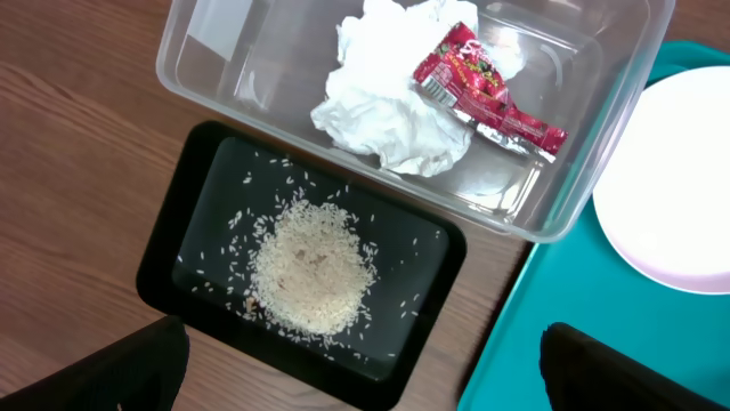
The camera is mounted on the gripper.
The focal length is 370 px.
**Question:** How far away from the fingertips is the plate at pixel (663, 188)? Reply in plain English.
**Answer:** 352 mm from the fingertips.

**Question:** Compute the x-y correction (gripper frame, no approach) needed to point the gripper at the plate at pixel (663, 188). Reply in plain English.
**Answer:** The in-plane displacement from the gripper axis to the plate at pixel (663, 188) amounts to 262 mm right and 56 mm down.

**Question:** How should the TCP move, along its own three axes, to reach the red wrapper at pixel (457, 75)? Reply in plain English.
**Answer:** Roughly 77 mm right, 34 mm up and 260 mm forward.

